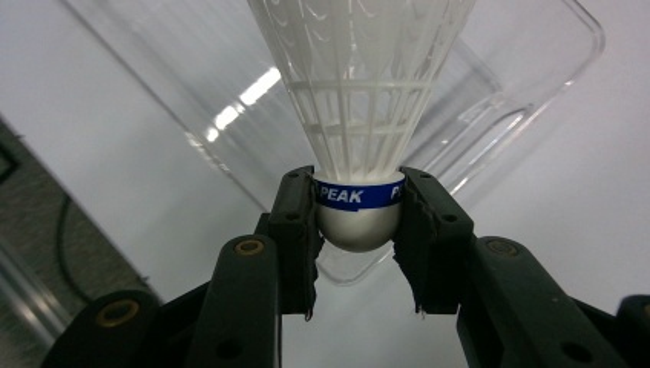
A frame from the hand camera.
Question: Which object, pixel x=319, y=147 or pixel x=262, y=109, has more distance to the camera? Answer in a sentence.
Answer: In terms of distance to the camera, between pixel x=319, y=147 and pixel x=262, y=109 the larger belongs to pixel x=262, y=109.

Question: Tell me the distance from the viewpoint to pixel x=74, y=183. Tell me briefly.
Answer: Pixel x=74, y=183 appears at a camera distance of 210 mm.

Question: For this image, is the camera closer to pixel x=313, y=344 or not, when compared with pixel x=101, y=266?
Answer: yes

Question: Tell me how far into the scene pixel x=480, y=62 sits, measured from the camera. Answer in a sentence.
Answer: The distance between the camera and pixel x=480, y=62 comes out to 212 mm.

Question: Is the camera more than 360 mm away from pixel x=584, y=250?
Answer: no

Question: what is distance between pixel x=74, y=183 and pixel x=480, y=62
Tell me briefly.
Answer: The 3D distance between pixel x=74, y=183 and pixel x=480, y=62 comes to 271 mm.

Question: Next, the distance between pixel x=262, y=109 and pixel x=101, y=266. Tell me briefly.
Answer: From pixel x=262, y=109 to pixel x=101, y=266 it is 910 mm.

